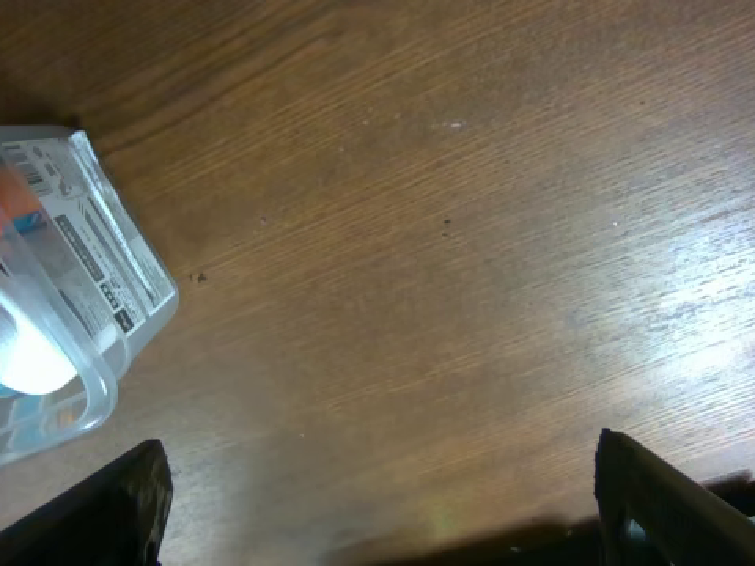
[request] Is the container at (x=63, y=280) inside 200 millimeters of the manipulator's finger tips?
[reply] yes
